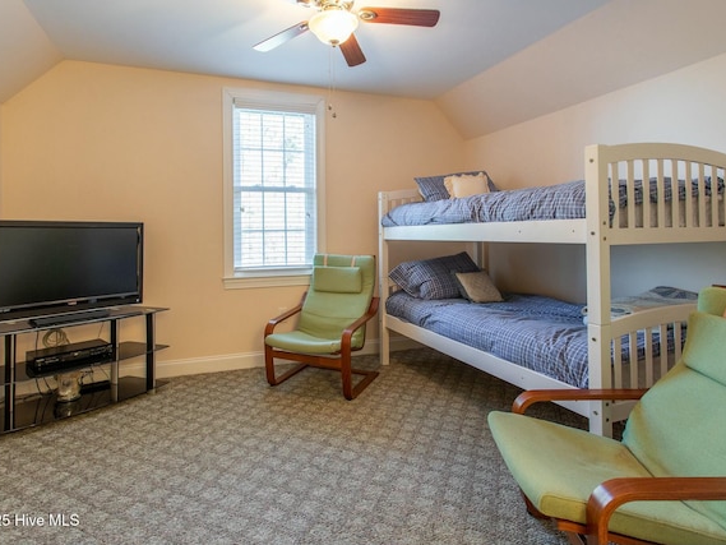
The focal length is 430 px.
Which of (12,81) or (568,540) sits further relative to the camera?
(12,81)

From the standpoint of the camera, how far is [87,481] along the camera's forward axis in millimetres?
2039

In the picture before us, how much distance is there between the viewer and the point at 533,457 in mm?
1409

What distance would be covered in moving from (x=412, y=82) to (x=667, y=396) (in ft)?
10.4

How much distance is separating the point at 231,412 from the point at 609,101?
10.9 feet

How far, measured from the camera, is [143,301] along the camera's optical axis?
350 centimetres

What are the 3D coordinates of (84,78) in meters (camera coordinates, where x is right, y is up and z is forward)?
(-2.09, 1.46, 3.30)

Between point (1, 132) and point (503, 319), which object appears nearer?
point (503, 319)

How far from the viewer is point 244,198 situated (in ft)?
12.5

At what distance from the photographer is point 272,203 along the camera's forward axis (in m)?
3.90

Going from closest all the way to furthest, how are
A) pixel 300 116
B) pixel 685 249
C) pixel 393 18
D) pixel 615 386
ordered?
pixel 615 386, pixel 393 18, pixel 685 249, pixel 300 116

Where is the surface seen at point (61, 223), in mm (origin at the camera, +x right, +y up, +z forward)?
(-1962, 316, 2864)

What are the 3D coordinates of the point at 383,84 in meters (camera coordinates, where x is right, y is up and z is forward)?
(0.18, 1.67, 3.87)

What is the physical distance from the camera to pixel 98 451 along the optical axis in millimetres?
2338

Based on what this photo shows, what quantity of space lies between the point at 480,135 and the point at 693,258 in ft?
7.75

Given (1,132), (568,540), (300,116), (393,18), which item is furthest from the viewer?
(300,116)

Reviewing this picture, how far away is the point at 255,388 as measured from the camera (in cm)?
329

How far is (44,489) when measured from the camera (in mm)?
1978

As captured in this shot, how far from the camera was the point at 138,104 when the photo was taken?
3453mm

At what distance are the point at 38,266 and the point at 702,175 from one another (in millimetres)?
3753

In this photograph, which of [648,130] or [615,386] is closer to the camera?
[615,386]

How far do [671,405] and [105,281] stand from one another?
3.33 metres

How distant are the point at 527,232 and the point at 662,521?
137 centimetres
